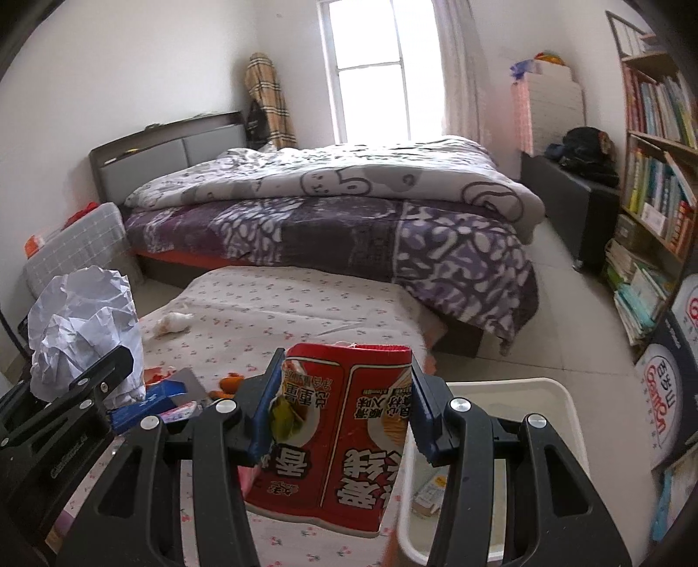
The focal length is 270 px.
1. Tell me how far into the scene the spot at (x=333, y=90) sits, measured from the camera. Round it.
Roughly 212 centimeters
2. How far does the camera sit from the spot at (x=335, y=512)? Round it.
Roughly 7 centimeters
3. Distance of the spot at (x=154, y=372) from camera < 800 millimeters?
Yep
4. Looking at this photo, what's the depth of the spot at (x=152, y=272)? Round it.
Roughly 120 centimeters
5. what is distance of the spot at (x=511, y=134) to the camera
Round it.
Roughly 167 centimeters
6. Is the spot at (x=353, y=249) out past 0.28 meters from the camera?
Yep
